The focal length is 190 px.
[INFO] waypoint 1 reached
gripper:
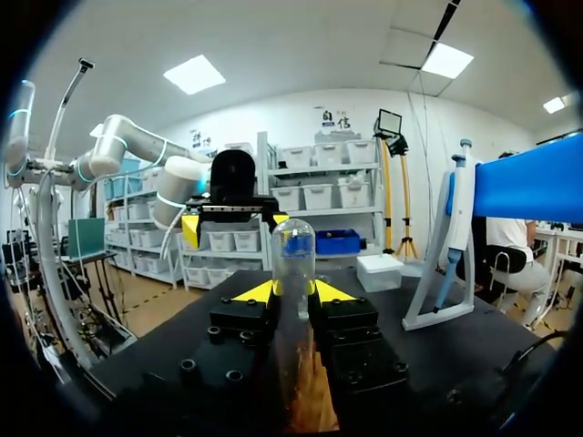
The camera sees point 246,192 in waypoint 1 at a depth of 28 cm.
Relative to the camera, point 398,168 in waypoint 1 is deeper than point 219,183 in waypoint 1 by 185 cm.
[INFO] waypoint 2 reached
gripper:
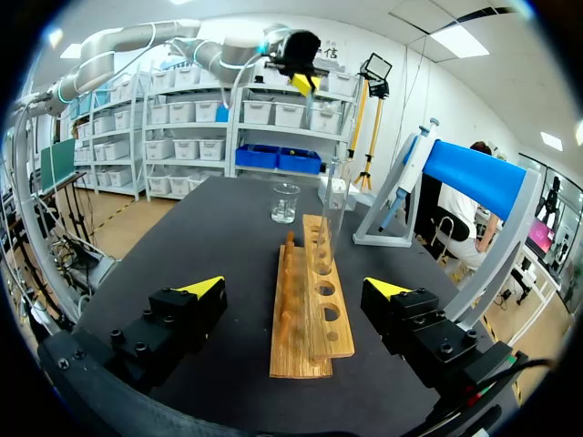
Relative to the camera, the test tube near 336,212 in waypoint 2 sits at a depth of 18 cm.
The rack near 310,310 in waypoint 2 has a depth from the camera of 16 cm.
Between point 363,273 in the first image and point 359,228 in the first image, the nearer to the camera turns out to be point 363,273 in the first image.
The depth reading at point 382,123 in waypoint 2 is 215 cm.
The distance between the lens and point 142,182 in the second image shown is 203 cm.
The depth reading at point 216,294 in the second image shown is 9 cm.
